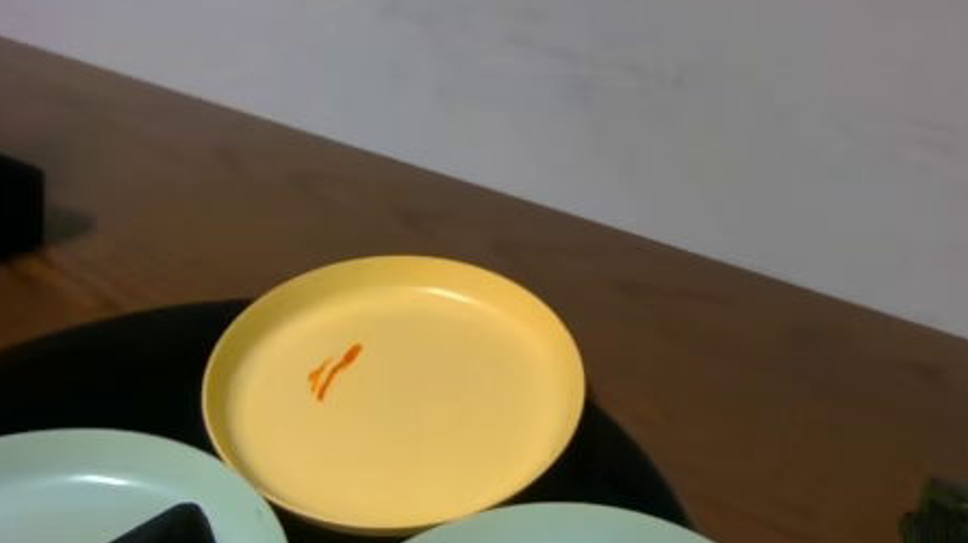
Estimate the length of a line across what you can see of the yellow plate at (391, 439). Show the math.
Actual size ≈ 17.7 cm
Edge pixels: (212, 437), (574, 347)
Apparent size = √((574 − 212)² + (437 − 347)²) = 373 px
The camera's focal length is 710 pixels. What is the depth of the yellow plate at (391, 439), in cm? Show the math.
Depth = focal length × actual size / apparent size = 710 × 17.7 / 373 = 33.7 cm
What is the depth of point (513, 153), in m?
0.631
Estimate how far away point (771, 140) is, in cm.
54.3
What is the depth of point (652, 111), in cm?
56.9
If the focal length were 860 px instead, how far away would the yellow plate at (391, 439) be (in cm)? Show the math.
Depth = focal length × actual size / apparent size = 860 × 17.7 / 373 = 40.8 cm
